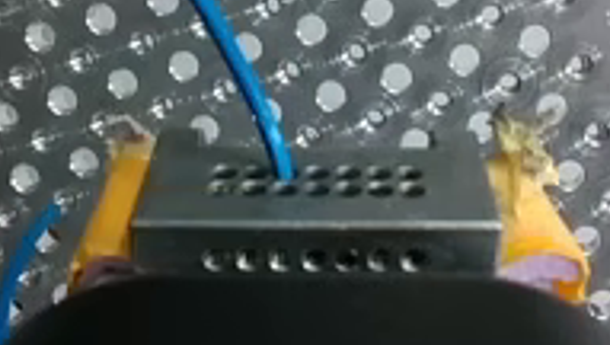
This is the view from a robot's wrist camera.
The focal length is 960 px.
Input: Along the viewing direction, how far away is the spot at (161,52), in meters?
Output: The spot at (161,52) sits about 0.294m away.
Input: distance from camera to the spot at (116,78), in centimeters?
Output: Roughly 29.7cm from the viewpoint.
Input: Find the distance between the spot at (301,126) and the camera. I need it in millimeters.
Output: The camera is 296mm from the spot at (301,126).
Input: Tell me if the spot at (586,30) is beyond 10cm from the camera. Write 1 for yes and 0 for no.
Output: 1
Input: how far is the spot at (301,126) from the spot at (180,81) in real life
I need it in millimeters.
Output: Best guess: 40mm.
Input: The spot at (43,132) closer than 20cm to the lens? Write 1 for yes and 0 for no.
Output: 0
